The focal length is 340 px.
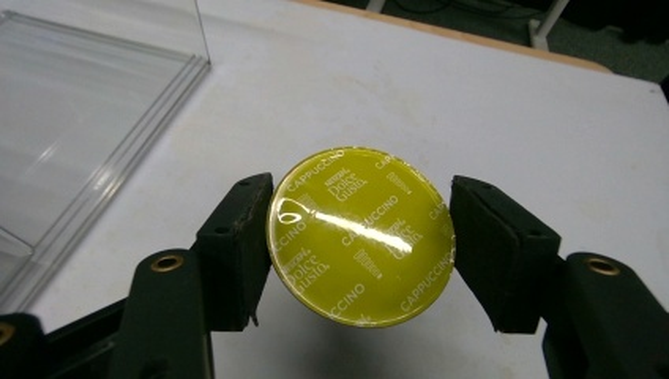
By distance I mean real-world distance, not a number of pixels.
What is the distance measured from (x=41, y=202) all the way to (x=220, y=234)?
0.469 feet

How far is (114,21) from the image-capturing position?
237 millimetres

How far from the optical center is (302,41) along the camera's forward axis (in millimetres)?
246

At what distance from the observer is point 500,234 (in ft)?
0.243

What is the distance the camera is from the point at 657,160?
21.7cm

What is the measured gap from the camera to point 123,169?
0.172 m

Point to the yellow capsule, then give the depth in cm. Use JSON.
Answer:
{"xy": [360, 236], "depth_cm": 8.5}

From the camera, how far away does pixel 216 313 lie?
0.074 metres

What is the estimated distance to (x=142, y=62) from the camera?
21.7 centimetres

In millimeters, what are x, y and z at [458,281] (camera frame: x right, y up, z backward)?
(57, -43, -158)

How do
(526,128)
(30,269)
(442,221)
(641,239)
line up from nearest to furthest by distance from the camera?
(442,221)
(30,269)
(641,239)
(526,128)

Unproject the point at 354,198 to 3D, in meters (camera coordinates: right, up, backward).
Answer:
(0.005, -0.002, -0.089)

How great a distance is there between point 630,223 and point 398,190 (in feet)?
0.577

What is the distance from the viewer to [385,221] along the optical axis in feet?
0.286

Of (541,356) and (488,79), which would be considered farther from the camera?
(488,79)

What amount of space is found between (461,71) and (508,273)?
0.688 feet

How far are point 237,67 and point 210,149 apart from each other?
0.070 m

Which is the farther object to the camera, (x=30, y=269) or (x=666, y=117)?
(x=666, y=117)
